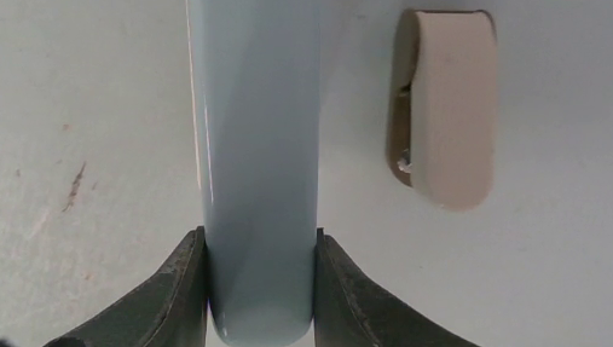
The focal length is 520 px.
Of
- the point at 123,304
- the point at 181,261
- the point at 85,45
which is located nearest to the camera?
the point at 123,304

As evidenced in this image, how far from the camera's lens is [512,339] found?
0.238 meters

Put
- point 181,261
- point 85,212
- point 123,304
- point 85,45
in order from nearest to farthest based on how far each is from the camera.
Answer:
point 123,304 → point 181,261 → point 85,45 → point 85,212

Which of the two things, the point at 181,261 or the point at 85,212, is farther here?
the point at 85,212

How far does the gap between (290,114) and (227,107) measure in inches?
0.55

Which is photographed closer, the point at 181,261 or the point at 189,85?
the point at 181,261

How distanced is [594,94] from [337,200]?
10.4 cm

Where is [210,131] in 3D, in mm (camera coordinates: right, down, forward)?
(-21, -9, 115)

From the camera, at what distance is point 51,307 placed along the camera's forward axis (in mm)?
221

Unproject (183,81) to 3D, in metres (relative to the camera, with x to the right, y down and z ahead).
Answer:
(-0.047, -0.034, 0.193)

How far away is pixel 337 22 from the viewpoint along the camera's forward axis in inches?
7.49

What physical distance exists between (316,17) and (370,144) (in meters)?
0.097

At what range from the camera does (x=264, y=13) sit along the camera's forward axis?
10.9 cm

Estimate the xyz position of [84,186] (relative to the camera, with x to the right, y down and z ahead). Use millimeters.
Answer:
(-90, 5, 204)

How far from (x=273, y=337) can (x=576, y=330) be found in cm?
16.9

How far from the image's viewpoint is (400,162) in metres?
0.200

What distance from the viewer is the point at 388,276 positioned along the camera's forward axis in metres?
0.224

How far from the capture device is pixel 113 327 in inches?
3.10

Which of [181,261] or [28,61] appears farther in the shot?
[28,61]

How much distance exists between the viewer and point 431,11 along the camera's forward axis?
0.180 meters

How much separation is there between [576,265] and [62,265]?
218mm

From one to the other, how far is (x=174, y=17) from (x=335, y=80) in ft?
0.207

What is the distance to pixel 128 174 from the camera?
0.204m
